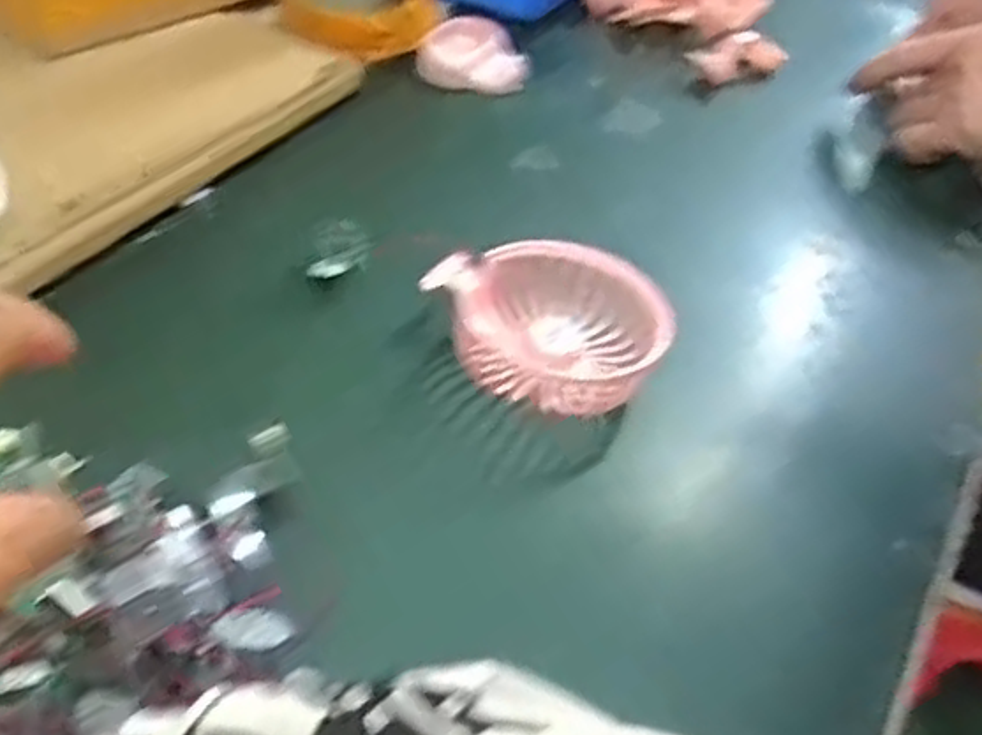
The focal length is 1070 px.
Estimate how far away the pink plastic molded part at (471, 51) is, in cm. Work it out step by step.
Endpoints: (415, 59), (528, 60)
True size ≈ 6.9 cm
Apparent size = √((528 - 415)² + (60 - 59)²) = 113 px
Depth = focal length × true size / apparent size = 1070 × 6.9 / 113 = 65.3 cm
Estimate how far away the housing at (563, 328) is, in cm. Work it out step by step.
Endpoints: (419, 279), (660, 360)
True size ≈ 11.3 cm
Apparent size = √((660 - 419)² + (360 - 279)²) = 254 px
Depth = focal length × true size / apparent size = 1070 × 11.3 / 254 = 47.6 cm
